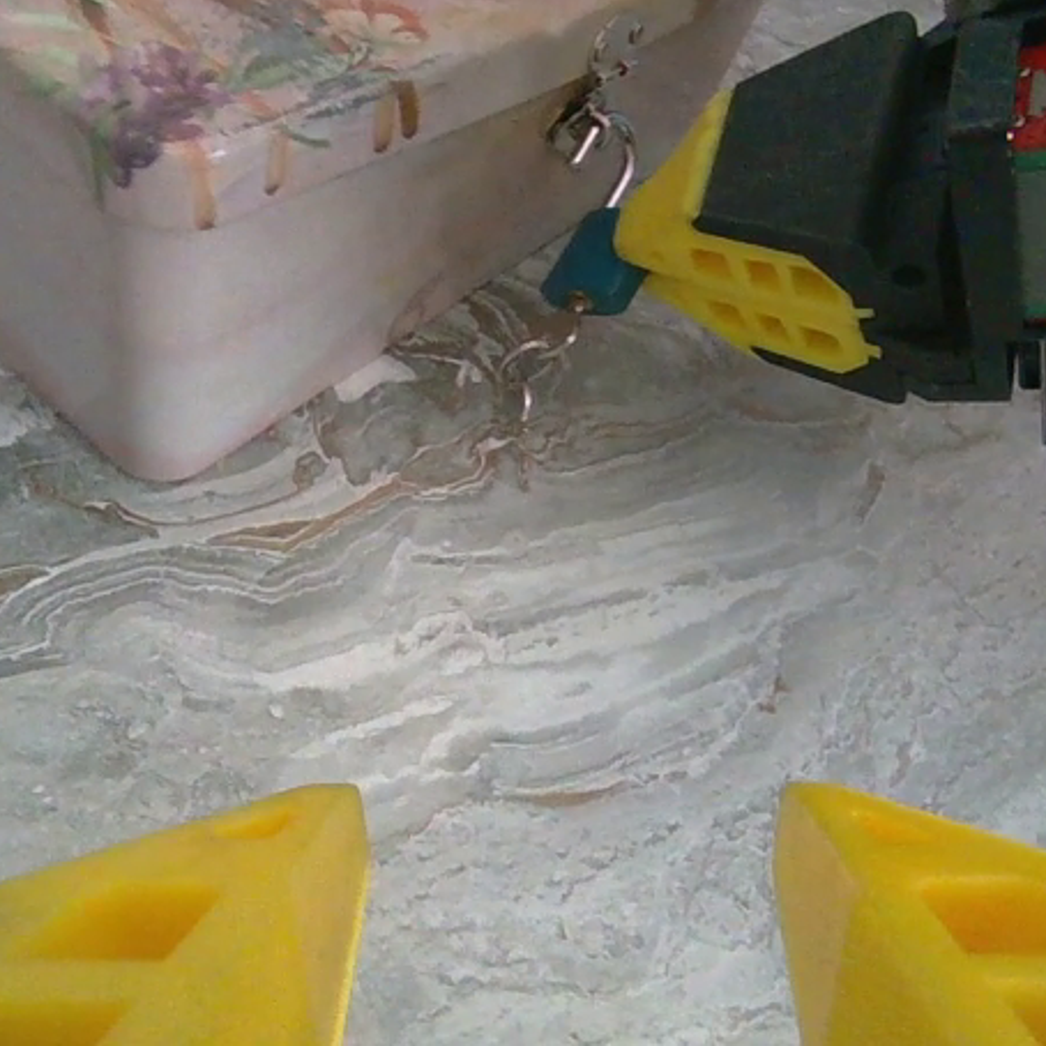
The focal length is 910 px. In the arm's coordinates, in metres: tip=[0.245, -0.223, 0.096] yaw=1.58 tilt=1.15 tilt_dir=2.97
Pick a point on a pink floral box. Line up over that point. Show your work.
Pink floral box: at (190, 171)
Going straight down, the gripper lands at: (383, 966)
Gap right in the picture ≈ -0.056 m
Gap up in the picture ≈ 0.081 m
Picture right, in the arm's axes = (cos(yaw), sin(yaw)) = (cos(1.58), sin(1.58)) = (-0.009, 1.000)
Picture up, in the arm's axes = (-sin(yaw), cos(yaw)) = (-1.000, -0.009)
Move = gap right × picture right + gap up × picture up = -0.056 × (-0.009, 1.000) + 0.081 × (-1.000, -0.009) = (-0.080, -0.057) m
Goal = tip + move = (0.245, -0.223) + (-0.080, -0.057) = (0.165, -0.280) m
Distance to move = √((-0.080)² + (-0.057)²) = 0.098 m
Lined up before moving (within 0.02 m)? 0.098 ≥ 0.02, so no
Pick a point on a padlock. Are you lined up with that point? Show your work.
Padlock: at (588, 284)
Going straight down, the gripper lands at: (383, 966)
Gap right in the picture ≈ 0.019 m
Gap up in the picture ≈ 0.128 m
Picture right, in the arm's axes = (cos(yaw), sin(yaw)) = (cos(1.58), sin(1.58)) = (-0.009, 1.000)
Picture up, in the arm's axes = (-sin(yaw), cos(yaw)) = (-1.000, -0.009)
Move = gap right × picture right + gap up × picture up = 0.019 × (-0.009, 1.000) + 0.128 × (-1.000, -0.009) = (-0.128, 0.018) m
Goal = tip + move = (0.245, -0.223) + (-0.128, 0.018) = (0.117, -0.205) m
Distance to move = √((-0.128)² + 0.018²) = 0.129 m
Lined up (within 0.02 m)? 0.129 ≥ 0.02, so no
